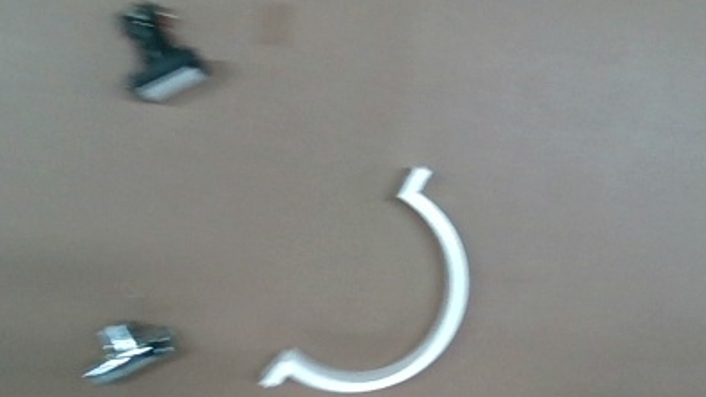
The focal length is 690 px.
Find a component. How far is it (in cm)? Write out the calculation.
Position in the image: (175, 68)
Opposite edges: (126, 12), (178, 93)
Span in the image = sqrt((178 - 126)^2 + (93 - 12)^2) = 96 px
Real span: about 6.5 cm
Distance from the camera = focal length * real span / span in the image = 690 * 6.5 / 96 = 46.7 cm
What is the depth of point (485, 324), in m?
0.533
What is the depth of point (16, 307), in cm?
50.4
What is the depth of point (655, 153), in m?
0.529
